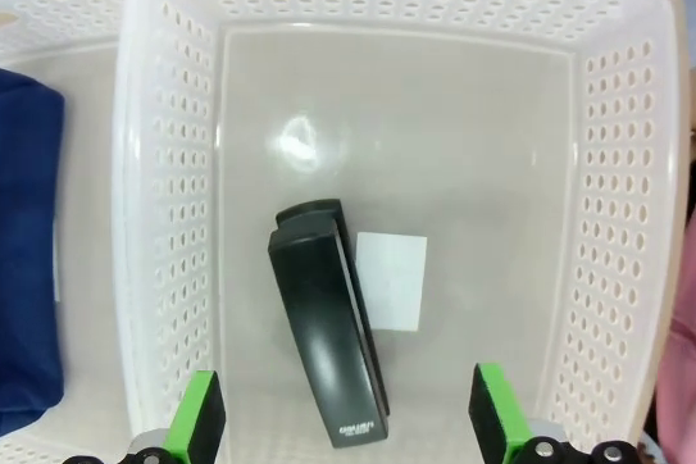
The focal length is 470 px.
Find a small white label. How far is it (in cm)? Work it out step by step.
Pixel: (389, 259)
Edges: (385, 328), (392, 235)
Size in the image = sqrt((392 - 385)^2 + (328 - 235)^2) = 93 px
Actual size: about 4.9 cm
Distance from the camera = focal length * actual size / size in the image = 470 * 4.9 / 93 = 24.8 cm
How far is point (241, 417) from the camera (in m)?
0.250
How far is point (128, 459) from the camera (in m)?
0.094
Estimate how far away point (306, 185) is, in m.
0.229
